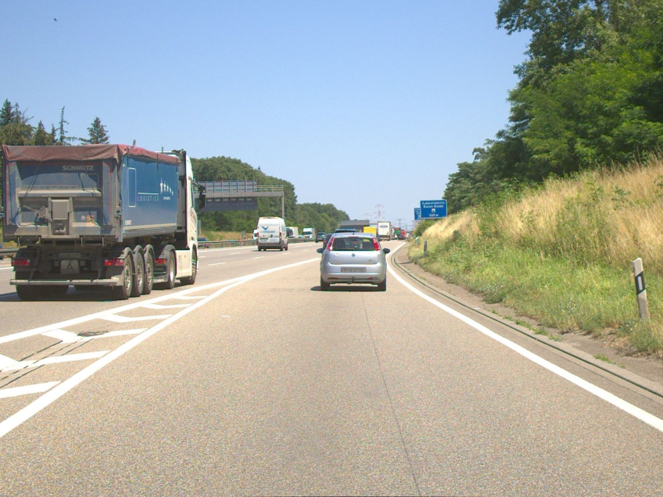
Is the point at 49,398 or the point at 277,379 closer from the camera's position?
the point at 49,398

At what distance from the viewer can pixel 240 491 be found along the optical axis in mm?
7969

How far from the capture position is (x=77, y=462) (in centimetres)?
891

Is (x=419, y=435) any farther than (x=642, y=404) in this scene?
No

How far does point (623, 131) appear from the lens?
45448 mm

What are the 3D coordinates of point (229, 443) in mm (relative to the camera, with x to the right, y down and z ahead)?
(-698, 1328, 9748)

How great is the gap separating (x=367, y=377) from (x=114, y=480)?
5697mm

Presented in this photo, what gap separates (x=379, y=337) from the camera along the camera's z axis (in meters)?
18.7

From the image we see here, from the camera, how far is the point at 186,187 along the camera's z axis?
38551 mm

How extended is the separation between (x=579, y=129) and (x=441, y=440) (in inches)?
1816

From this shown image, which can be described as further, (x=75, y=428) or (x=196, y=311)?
(x=196, y=311)

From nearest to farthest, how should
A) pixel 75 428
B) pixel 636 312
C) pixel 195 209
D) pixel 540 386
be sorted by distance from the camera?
pixel 75 428 < pixel 540 386 < pixel 636 312 < pixel 195 209

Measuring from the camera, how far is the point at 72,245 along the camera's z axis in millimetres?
29636

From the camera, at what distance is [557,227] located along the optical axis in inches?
1428

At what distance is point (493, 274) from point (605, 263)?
30.1ft

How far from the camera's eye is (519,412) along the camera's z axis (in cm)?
1141

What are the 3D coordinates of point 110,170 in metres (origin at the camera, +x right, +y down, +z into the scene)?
(-4.46, -1.57, 28.68)

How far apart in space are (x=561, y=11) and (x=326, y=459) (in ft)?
186

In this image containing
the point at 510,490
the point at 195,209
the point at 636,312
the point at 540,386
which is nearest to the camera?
the point at 510,490

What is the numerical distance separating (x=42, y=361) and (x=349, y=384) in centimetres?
401

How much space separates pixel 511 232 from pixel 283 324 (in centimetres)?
2225

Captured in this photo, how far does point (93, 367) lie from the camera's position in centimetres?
1473

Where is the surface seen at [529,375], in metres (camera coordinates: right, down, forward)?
(1.98, 1.26, 14.14)
